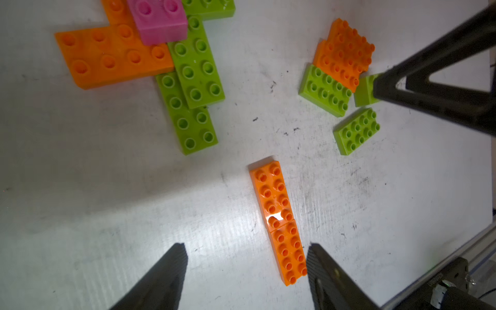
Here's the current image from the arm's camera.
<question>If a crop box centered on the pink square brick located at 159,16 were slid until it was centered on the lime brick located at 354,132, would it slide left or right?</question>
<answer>right</answer>
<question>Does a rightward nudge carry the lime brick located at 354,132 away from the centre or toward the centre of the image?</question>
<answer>away from the centre</answer>
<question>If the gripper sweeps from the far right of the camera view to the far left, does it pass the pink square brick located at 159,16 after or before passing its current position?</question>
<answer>after</answer>
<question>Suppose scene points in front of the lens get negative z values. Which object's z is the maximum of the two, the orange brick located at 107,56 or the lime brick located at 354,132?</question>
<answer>the orange brick</answer>
